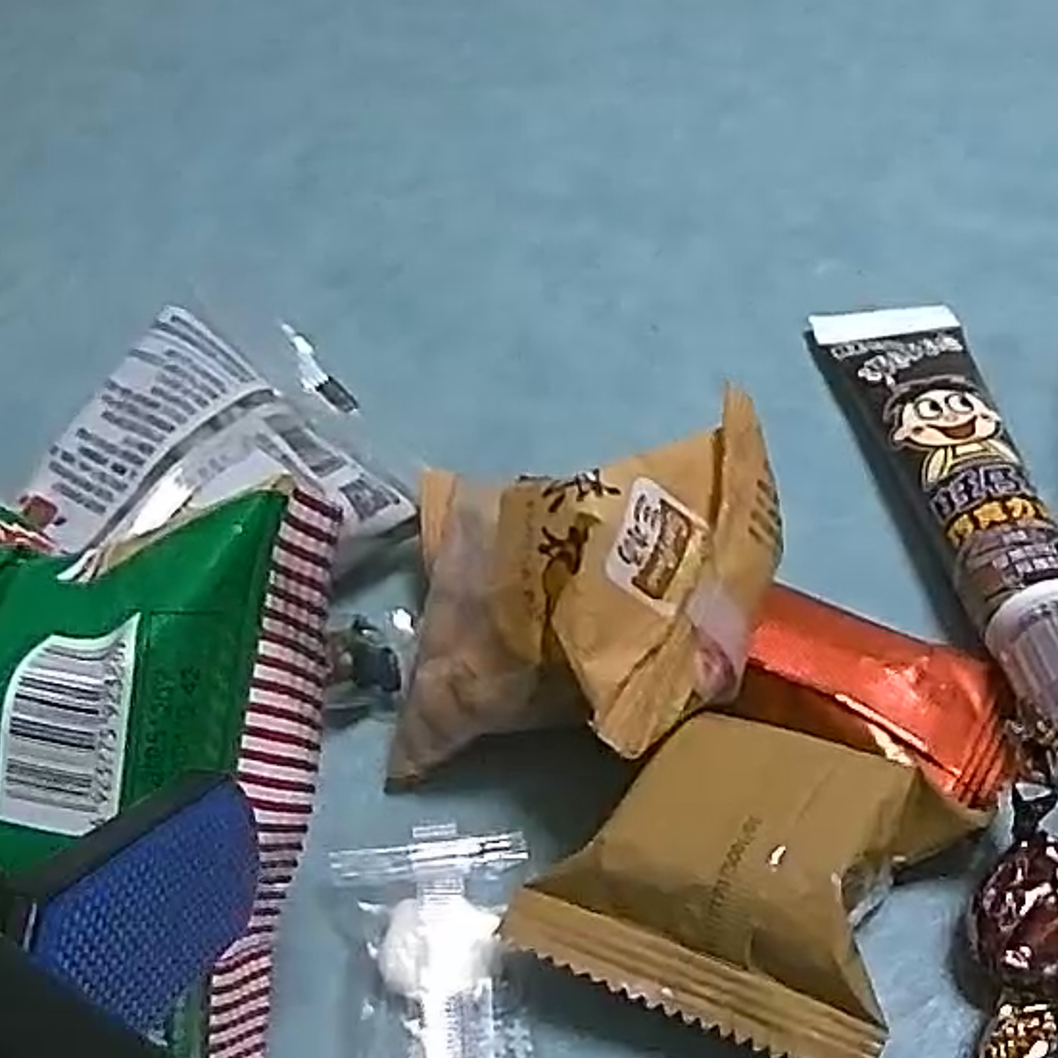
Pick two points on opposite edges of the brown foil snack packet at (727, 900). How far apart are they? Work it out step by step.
Actual span ~ 4.8 cm
Edges: (680, 1017), (794, 736)
Span in pixels = sqrt((794 - 680)**2 + (1017 - 736)**2) = 303 px
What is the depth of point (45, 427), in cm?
33.5
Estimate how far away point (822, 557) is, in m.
0.293
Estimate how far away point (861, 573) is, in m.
0.289
